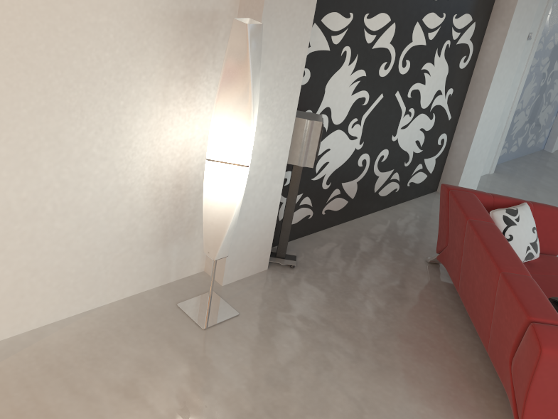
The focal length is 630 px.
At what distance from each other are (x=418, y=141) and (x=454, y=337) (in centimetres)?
197

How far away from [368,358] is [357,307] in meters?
0.50

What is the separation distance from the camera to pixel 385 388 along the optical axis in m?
3.56

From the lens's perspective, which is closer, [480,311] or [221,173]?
[221,173]

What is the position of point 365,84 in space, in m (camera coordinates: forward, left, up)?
(4.56, -0.63, 0.91)

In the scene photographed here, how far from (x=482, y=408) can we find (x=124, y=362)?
1996 mm

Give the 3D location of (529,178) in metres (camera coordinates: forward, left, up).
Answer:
(6.81, -2.74, 0.33)

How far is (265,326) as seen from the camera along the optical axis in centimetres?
387

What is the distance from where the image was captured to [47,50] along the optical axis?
2.86 m

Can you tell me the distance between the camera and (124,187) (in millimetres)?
3506

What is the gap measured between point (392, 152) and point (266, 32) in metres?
2.14

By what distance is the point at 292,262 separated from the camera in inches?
177

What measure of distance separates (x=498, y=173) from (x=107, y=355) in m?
4.87

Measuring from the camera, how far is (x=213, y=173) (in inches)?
133

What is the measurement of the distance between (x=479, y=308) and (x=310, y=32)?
1.94 m

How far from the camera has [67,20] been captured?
2857 mm

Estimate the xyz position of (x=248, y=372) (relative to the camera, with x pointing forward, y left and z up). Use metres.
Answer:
(3.50, 0.17, -0.90)

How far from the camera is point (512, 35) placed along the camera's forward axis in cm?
531

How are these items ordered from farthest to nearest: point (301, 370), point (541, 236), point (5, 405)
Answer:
point (541, 236) → point (301, 370) → point (5, 405)

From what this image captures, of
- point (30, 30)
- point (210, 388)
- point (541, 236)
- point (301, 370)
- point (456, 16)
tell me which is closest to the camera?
point (30, 30)

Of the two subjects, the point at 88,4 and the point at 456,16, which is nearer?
the point at 88,4

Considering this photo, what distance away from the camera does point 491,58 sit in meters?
5.39

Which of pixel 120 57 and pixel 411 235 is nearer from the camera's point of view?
pixel 120 57
